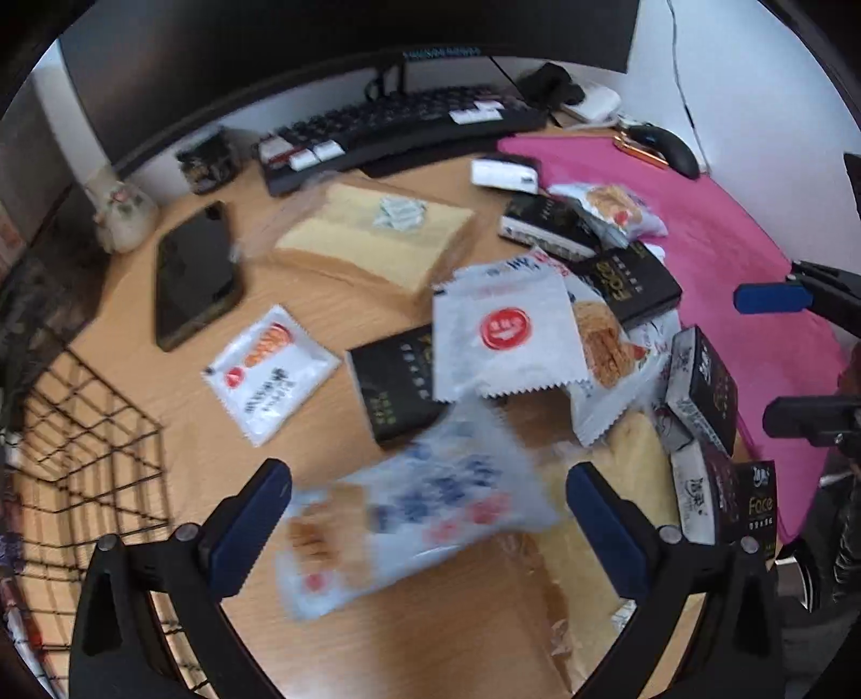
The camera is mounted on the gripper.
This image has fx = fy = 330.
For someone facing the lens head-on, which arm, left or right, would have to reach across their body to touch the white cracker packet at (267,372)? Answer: left
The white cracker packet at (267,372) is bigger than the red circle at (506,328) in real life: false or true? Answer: true
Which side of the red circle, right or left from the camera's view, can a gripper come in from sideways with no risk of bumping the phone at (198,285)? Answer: right
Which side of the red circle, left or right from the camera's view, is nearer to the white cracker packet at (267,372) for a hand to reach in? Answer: left
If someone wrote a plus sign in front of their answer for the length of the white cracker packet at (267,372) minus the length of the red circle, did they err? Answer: no
